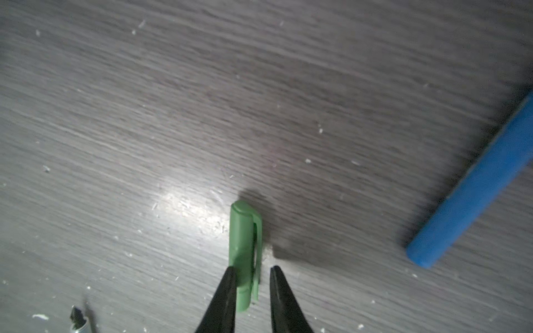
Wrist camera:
The side of the gripper that the blue pen at (475, 184) is on is the right.
The end effector reaches the green pen cap at (243, 239) with its fingertips after moving 4 mm left, 16 mm up and 7 mm forward.
Seen from the wrist camera, the blue pen at (475, 184) sits off the gripper axis vertically, at 48 mm up.
